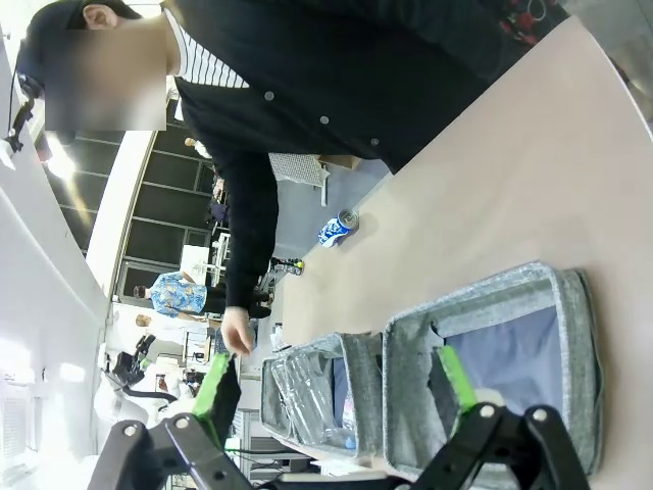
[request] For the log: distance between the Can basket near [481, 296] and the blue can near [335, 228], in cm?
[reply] 52.0 centimetres
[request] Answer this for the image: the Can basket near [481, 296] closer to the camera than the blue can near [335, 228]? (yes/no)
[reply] yes
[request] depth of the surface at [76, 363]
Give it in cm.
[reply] 363.1 centimetres
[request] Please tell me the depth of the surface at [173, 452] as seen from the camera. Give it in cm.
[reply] 9.0 centimetres
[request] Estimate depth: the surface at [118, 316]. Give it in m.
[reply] 5.229 metres
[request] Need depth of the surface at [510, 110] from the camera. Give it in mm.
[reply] 449 millimetres
